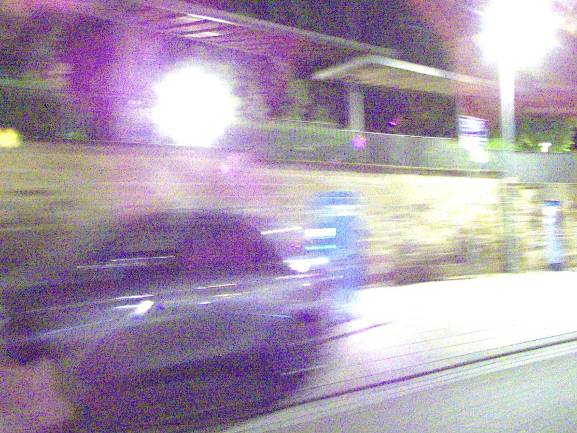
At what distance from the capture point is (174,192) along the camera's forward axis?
7710 millimetres

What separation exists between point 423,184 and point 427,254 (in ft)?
5.21

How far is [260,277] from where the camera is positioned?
4.30 meters

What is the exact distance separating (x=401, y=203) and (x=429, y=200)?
96 centimetres

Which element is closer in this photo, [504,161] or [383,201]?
[383,201]

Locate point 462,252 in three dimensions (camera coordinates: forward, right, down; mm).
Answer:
(11936, 4292, 849)

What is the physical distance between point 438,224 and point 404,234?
1.26m

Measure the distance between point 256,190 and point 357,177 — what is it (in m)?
2.57

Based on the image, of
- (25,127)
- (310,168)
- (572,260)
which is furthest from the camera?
(572,260)

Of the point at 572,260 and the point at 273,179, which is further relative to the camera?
the point at 572,260

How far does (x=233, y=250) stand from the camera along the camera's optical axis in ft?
13.2

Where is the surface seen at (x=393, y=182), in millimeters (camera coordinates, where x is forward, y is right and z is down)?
(10779, 2359, -732)

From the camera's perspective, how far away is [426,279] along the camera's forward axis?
410 inches

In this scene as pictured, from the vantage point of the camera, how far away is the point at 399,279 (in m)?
10.4

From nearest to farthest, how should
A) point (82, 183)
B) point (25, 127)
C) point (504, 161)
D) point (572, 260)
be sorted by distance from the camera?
point (82, 183) → point (25, 127) → point (504, 161) → point (572, 260)

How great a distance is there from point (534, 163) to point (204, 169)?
1178 centimetres

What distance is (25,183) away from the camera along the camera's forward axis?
646 centimetres

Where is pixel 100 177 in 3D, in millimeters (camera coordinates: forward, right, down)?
(7047, -2827, -559)

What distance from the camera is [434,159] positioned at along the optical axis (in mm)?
12976

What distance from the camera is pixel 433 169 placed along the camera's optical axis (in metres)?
11.6

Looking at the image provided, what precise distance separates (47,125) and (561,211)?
45.8ft

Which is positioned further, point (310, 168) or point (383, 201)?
point (383, 201)

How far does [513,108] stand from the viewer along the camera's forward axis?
26323 mm
